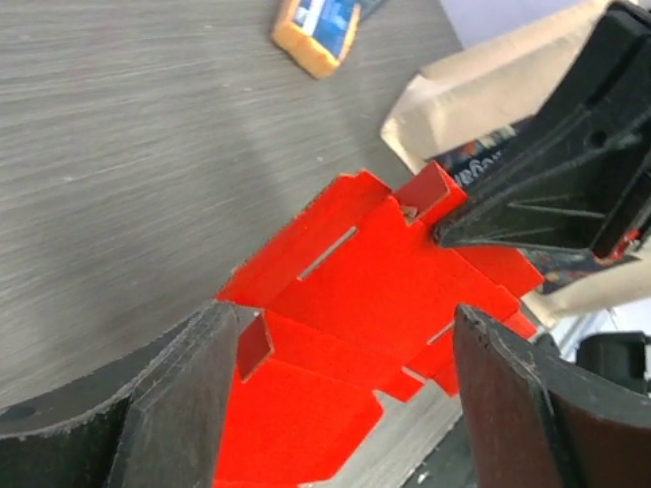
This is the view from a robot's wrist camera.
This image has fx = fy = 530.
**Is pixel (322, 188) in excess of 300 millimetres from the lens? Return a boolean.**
true

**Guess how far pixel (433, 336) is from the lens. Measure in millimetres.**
288 millimetres or so.

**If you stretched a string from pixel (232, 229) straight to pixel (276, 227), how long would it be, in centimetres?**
Looks like 4 centimetres.

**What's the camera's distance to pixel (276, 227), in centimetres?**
45 centimetres or so.

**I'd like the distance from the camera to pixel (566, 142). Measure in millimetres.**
Estimated at 220 millimetres.

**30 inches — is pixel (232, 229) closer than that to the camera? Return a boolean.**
true

